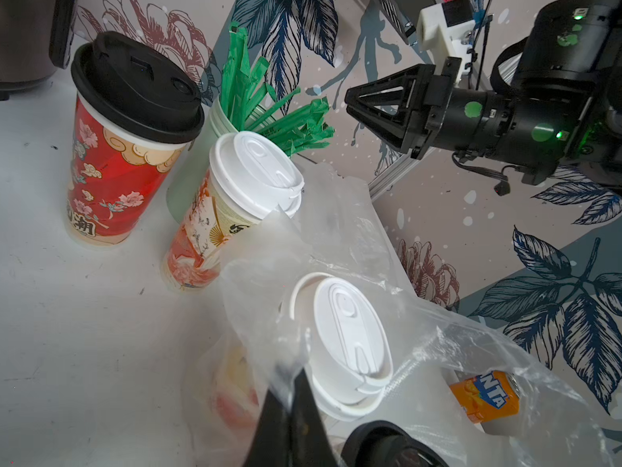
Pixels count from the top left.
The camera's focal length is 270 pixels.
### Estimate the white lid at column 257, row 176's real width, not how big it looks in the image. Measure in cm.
Just about 8.4 cm.

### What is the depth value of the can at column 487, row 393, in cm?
Estimated at 48.4 cm.

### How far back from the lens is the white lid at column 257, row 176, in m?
About 0.207 m.

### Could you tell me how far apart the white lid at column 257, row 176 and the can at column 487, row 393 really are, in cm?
Somewhere around 57.6 cm.

